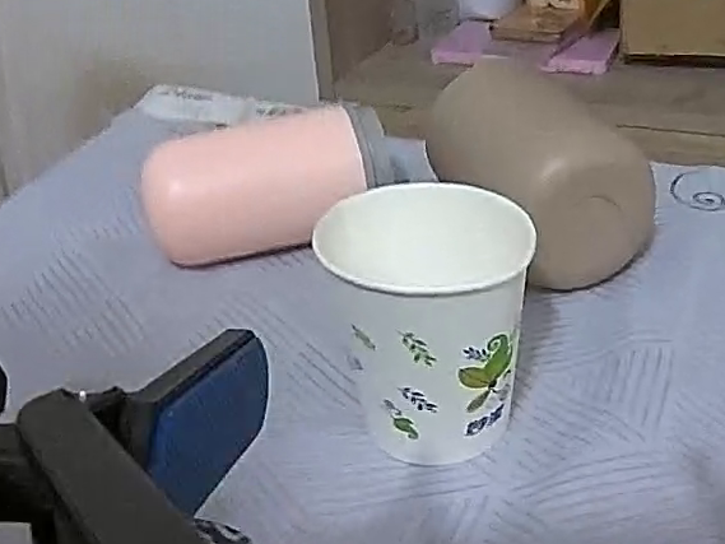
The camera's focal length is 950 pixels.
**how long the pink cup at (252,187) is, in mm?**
about 117 millimeters

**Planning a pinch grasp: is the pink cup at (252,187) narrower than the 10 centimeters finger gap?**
yes

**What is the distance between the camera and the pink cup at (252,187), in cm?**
about 42.0 centimeters

